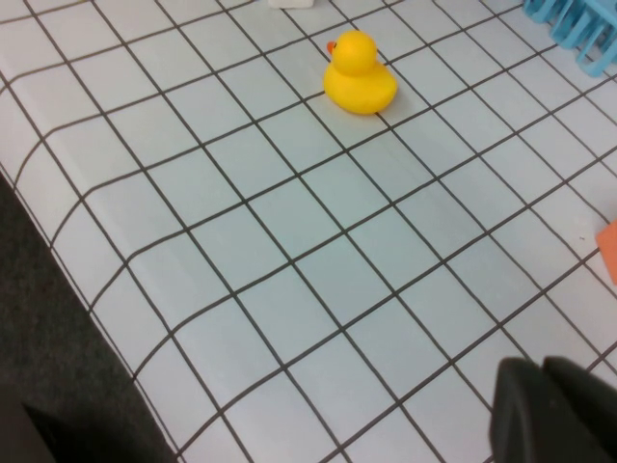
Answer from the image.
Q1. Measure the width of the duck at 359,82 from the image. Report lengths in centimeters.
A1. I'd estimate 3.9 cm.

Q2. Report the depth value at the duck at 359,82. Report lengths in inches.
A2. 14.9 in, roughly.

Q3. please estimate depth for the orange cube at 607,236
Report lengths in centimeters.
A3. I'd say 36.5 cm.

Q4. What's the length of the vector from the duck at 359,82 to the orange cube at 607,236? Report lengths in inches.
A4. Roughly 7.2 in in a straight line.

